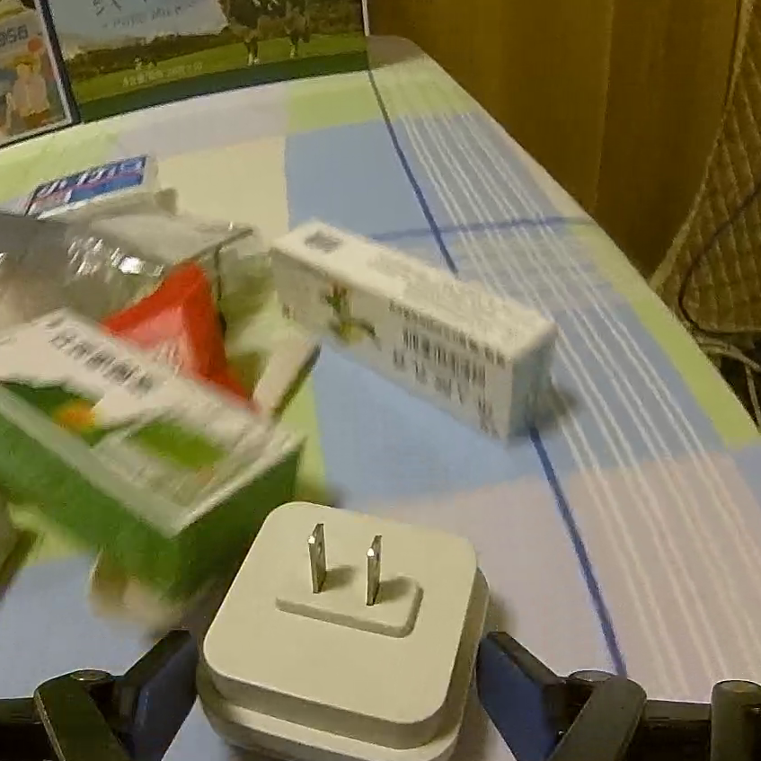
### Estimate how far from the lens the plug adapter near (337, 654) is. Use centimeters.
Estimated at 12.5 centimeters.

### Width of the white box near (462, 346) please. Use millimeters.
Probably around 45 millimeters.

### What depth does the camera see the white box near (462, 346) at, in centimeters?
About 21.9 centimeters from the camera.

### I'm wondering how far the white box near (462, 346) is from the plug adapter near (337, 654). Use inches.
5.1 inches or so.

